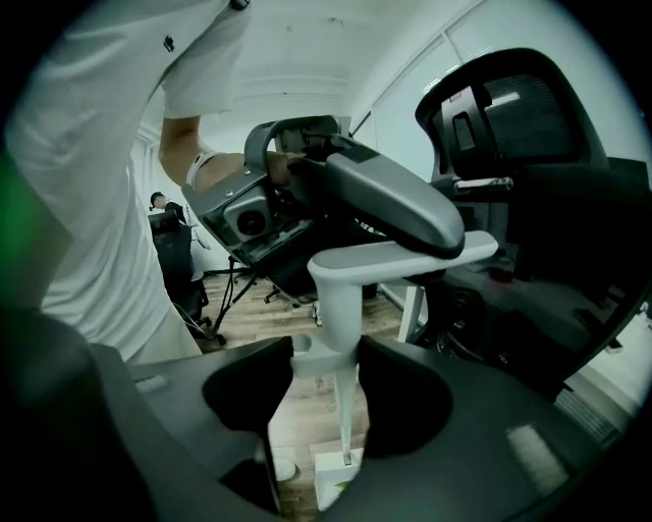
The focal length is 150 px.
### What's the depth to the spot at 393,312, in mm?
1485

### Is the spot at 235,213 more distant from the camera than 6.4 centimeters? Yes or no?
Yes.

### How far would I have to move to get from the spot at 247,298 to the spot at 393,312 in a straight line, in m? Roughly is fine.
1.79

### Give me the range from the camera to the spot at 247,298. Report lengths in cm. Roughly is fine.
189

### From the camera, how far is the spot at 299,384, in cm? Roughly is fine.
82

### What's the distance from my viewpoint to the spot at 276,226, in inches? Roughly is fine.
5

